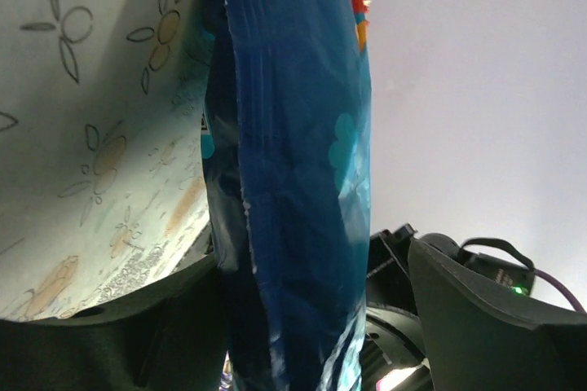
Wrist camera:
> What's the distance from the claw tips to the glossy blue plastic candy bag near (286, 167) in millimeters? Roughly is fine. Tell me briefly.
Around 71 mm to the glossy blue plastic candy bag near (286, 167).
